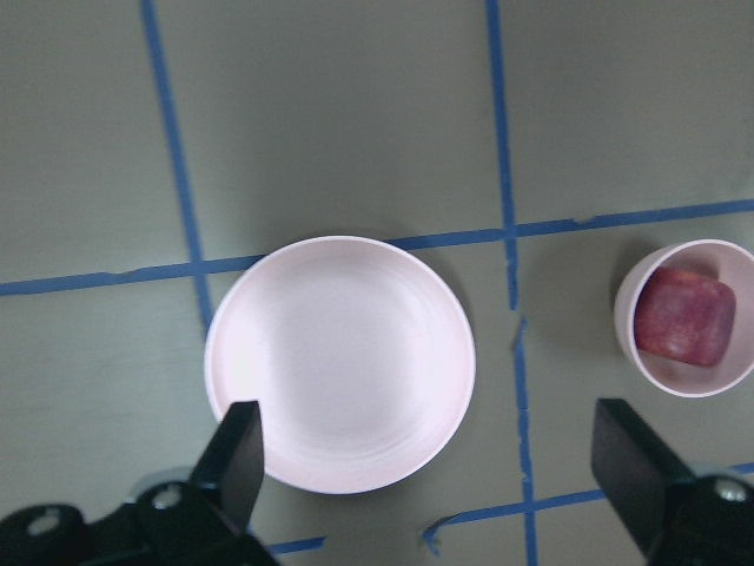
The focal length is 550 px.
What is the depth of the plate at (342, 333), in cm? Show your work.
Physical span ≈ 19.9 cm
Opposite edges: (253, 265), (430, 459)
Span in the image = √((430 − 253)² + (459 − 265)²) = 263 px
Depth = focal length × physical span ÷ span in the image = 550 × 19.9 ÷ 263 = 41.6 cm
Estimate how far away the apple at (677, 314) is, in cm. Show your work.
Physical span ≈ 7.1 cm
Opposite edges: (638, 303), (731, 329)
Span in the image = √((731 − 638)² + (329 − 303)²) = 97 px
Depth = focal length × physical span ÷ span in the image = 550 × 7.1 ÷ 97 = 40.3 cm
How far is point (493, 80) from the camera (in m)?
0.414
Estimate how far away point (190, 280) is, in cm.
40.8
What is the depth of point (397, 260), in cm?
40.3
